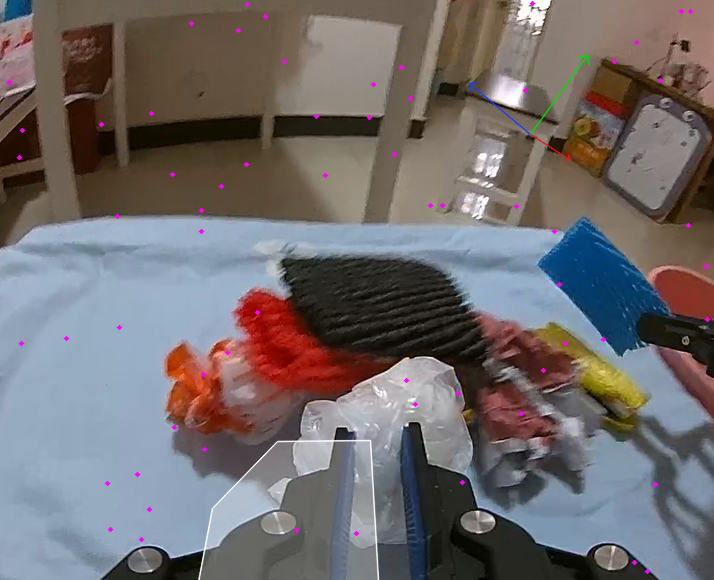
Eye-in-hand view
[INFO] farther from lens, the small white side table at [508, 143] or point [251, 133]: small white side table at [508, 143]
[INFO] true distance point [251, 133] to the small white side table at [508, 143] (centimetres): 137.6
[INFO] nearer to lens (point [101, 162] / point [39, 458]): point [39, 458]
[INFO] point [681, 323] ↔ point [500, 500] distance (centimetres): 14.4
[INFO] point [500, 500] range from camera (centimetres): 19.9
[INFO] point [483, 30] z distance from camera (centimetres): 295.8
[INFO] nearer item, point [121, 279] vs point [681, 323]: point [681, 323]
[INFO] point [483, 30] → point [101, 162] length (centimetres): 293.2
